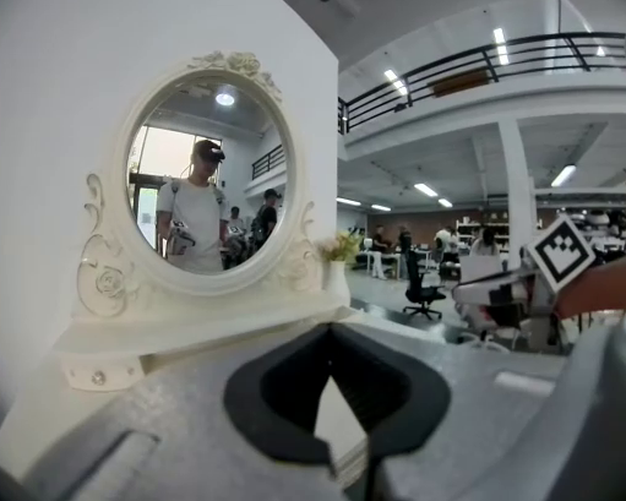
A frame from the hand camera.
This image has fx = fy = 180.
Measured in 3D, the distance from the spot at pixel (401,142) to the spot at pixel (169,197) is 300.4cm.
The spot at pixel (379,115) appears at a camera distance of 267.8cm.
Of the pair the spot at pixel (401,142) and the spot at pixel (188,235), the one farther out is the spot at pixel (401,142).
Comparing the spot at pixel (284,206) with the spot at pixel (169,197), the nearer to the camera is the spot at pixel (169,197).
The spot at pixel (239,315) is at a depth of 51.2cm.
